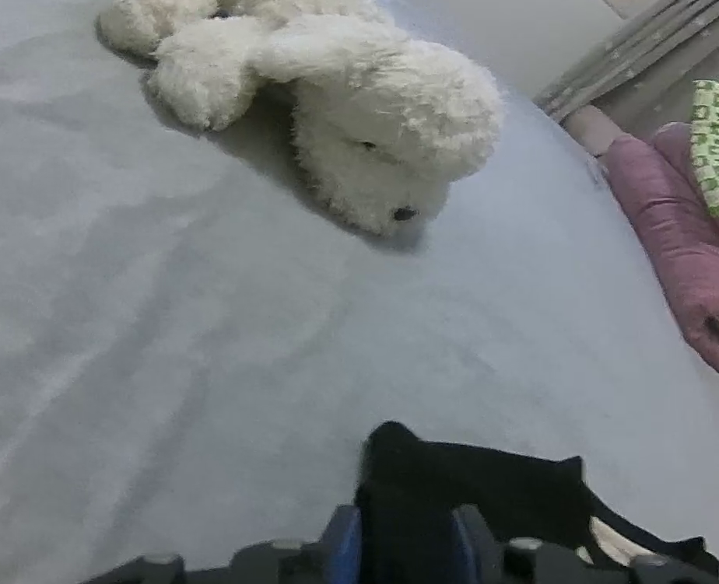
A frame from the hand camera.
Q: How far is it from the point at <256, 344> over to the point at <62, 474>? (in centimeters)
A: The distance is about 10.4 centimeters.
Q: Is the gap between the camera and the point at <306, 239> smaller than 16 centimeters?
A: Nope
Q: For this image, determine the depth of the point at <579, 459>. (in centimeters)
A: Looks like 30.0 centimeters.
